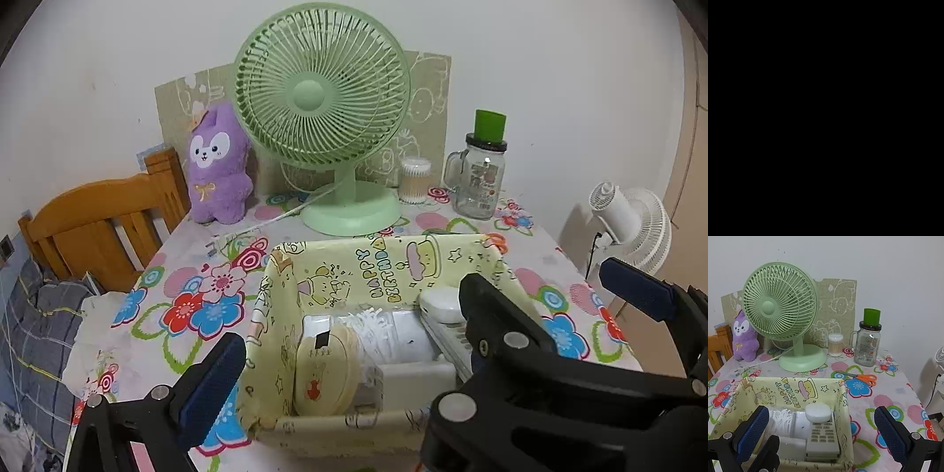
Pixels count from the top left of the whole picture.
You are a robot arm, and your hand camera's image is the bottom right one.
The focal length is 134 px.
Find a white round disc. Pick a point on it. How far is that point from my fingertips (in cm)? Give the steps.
Where the fingertips would meet: at (822, 406), depth ~ 12.9 cm
White round disc: at (819, 413), depth ~ 22.2 cm
Forward = object depth - fingertip depth = 22.2 - 12.9 = 9.3 cm
Right of the fingertips ~ -0.4 cm
Down from the fingertips ~ 3.7 cm
Distance = sqrt(forward**2 + right**2 + down**2) = sqrt(9.3**2 + (-0.4)**2 + 3.7**2) = 10.0 cm
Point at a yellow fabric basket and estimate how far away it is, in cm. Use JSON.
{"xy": [787, 389], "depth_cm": 24.6}
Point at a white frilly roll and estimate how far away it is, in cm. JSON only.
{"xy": [781, 418], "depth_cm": 25.1}
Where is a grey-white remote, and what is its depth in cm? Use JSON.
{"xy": [822, 438], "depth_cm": 18.0}
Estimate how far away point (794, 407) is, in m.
0.269
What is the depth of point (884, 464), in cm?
18.0
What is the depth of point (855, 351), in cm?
44.1
